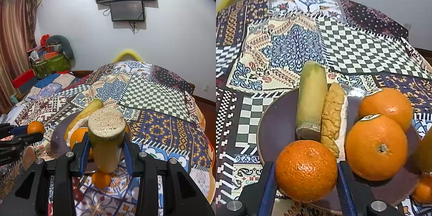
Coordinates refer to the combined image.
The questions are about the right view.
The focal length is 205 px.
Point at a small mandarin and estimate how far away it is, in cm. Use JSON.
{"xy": [427, 188], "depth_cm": 17.7}
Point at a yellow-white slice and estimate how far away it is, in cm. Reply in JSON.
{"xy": [334, 117], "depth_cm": 19.3}
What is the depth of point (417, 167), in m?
0.197
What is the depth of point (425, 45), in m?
1.695
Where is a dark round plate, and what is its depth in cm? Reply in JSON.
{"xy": [274, 120], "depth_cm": 23.4}
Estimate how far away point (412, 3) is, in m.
1.333
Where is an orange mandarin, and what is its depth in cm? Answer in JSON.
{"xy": [306, 170], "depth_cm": 10.1}
